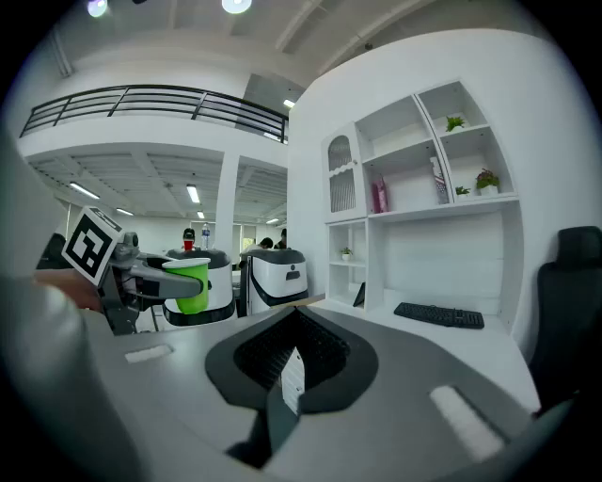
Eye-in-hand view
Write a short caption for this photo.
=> A fisheye view of a bright office with a white desk and shelving unit, and a green cup held at the left.
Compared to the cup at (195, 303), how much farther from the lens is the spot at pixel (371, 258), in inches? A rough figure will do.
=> 21 in
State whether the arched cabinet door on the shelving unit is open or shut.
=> The arched cabinet door is shut.
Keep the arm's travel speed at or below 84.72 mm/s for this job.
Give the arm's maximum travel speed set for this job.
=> 84.72 mm/s
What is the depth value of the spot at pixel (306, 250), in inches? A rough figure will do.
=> 63 in
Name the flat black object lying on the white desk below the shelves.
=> It is a computer keyboard.
